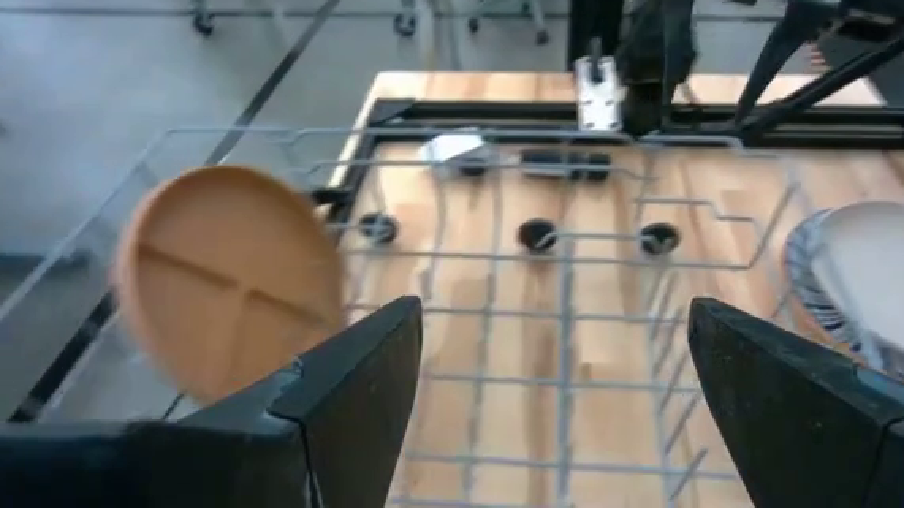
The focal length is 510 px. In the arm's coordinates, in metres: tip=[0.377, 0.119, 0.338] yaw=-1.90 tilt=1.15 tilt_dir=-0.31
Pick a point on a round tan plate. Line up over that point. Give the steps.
Round tan plate: pixel (227, 272)
Going straight down, the gripper lands: below the image
Error right in the image ≈ -0.217 m
Error up in the image ≈ 0.166 m
Image right, in the arm's axes = (cos(yaw), sin(yaw)) = (cos(-1.90), sin(-1.90)) = (-0.323, -0.946)
Image up, in the arm's axes = (-sin(yaw), cos(yaw)) = (0.946, -0.323)
Move = error right * image right + error up * image up = -0.217 * (-0.323, -0.946) + 0.166 * (0.946, -0.323) = (0.227, 0.152) m
Target = tip + move = (0.377, 0.119) + (0.227, 0.152) = (0.604, 0.271) m
Distance to move = sqrt(0.227^2 + 0.152^2) = 0.273 m
Lined up to begin with (within 0.02 m)? 0.273 >= 0.02, so no
